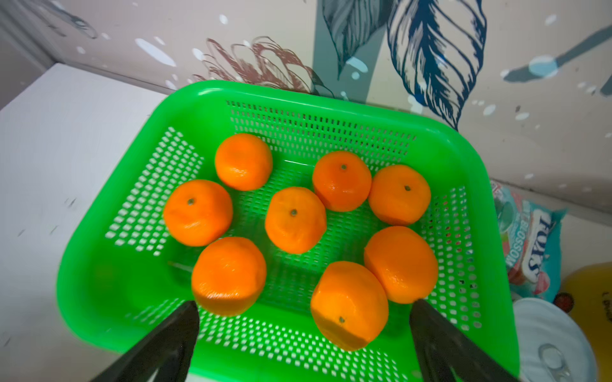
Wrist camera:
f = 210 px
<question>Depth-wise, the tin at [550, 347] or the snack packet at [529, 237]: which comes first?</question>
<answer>The tin</answer>
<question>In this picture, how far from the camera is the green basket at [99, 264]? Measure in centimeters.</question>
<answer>Approx. 19.3 cm</answer>
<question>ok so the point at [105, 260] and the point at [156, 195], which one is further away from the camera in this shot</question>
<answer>The point at [156, 195]</answer>
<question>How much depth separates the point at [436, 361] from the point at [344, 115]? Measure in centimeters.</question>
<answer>Approx. 18.1 cm</answer>
